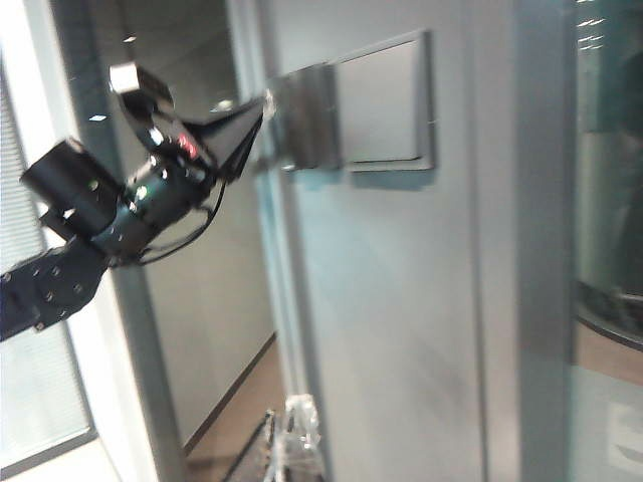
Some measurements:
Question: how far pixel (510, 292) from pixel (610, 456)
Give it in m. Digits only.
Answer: 0.155

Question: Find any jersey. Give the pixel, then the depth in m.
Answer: Not visible

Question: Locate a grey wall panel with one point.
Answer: (402, 301)

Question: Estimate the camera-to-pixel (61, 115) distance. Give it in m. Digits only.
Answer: 1.227

